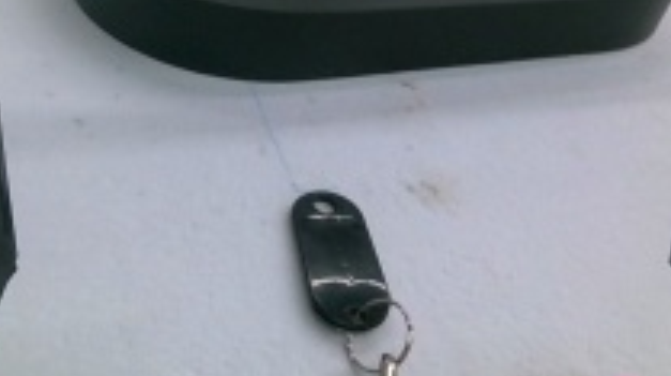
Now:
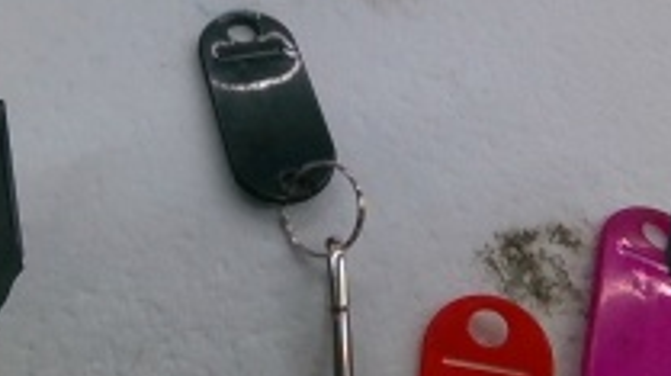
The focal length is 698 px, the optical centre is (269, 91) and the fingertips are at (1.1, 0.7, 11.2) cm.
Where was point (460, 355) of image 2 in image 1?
out of view
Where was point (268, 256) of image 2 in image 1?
[333, 369]
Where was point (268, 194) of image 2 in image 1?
[338, 321]
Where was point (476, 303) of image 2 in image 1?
out of view
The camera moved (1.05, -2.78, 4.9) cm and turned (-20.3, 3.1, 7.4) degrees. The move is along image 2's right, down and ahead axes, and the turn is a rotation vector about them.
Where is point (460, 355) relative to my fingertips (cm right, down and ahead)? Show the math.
Same point in image 1: out of view, so can't triangulate
Estimated depth ≈ 11.9 cm
Right of the camera = (x - centre x) * depth / focal length = (460 - 269) * 11.9 / 698 = 3.3 cm
Down from the camera = (y - centre y) * depth / focal length = (355 - 91) * 11.9 / 698 = 4.5 cm
Offset = (right, down, depth) - fingertips = (3.3, 4.5, 11.9) - (1.1, 0.7, 11.2) = (2.2, 3.8, 0.7) cm
Between the fingers? no
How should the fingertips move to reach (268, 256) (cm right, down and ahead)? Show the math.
Same point in image 1: (333, 369)
Lens distortion: small
Corrected for the turn = (333, 369) rotated by (20.3, -3.1, -7.4) degrees = (309, 101)
Disparity in y = 101 - 256 = -155 px
Pixels from centre = 101 - 91 = 10 px
Depth = (focal length * move down - pixels from centre * move ahead) / disparity = (698 * (-2.78) - 10 * 4.9) / (-155) = (-1940.44 - 49) / (-155) = -1989.44 / (-155) = 12.8 cm
Right of the camera = (x - centre x) * depth / focal length = (268 - 269) * 12.8 / 698 = 0.0 cm
Down from the camera = (y - centre y) * depth / focal length = (256 - 91) * 12.8 / 698 = 3.0 cm
Offset = (right, down, depth) - fingertips = (0.0, 3.0, 12.8) - (1.1, 0.7, 11.2) = (-1.1, 2.3, 1.6) cm
Between the fingers? no
